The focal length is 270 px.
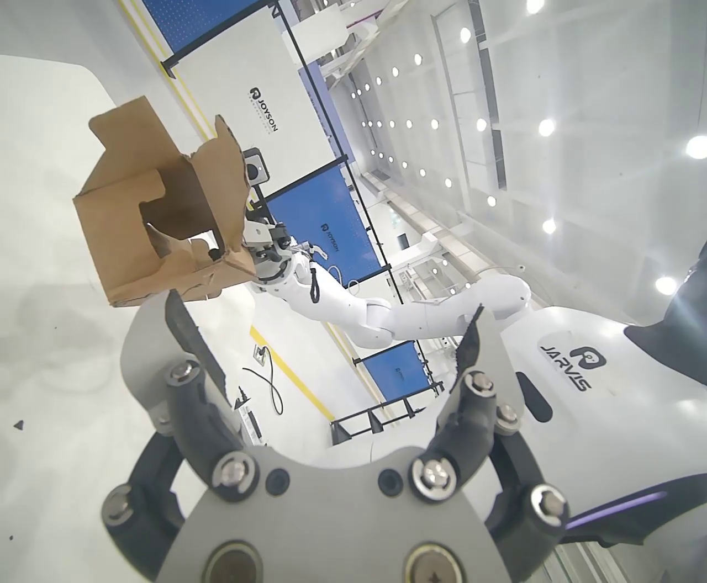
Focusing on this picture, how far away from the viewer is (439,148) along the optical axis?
5.378 metres

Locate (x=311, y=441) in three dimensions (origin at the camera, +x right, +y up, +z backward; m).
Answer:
(-0.200, -1.107, -1.995)

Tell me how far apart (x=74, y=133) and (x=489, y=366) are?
0.587m

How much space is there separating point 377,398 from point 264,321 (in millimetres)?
3029

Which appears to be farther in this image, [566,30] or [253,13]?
[566,30]

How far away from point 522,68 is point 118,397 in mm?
5100

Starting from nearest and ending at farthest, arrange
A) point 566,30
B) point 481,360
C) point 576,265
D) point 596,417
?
1. point 481,360
2. point 596,417
3. point 566,30
4. point 576,265

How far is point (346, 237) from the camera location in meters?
3.287

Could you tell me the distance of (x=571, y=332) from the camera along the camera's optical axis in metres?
0.333

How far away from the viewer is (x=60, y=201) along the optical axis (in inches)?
12.11

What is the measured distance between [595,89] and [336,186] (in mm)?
3142

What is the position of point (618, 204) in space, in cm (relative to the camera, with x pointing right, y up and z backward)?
(347.8, 114.2, -300.1)

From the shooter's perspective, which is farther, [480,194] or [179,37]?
[480,194]

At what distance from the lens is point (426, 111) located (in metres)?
5.151

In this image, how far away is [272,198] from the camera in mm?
2975

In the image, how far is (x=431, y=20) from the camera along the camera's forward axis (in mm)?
3966

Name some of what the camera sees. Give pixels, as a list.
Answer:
- black cable [274,392]

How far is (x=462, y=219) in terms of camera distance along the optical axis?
5.745 m
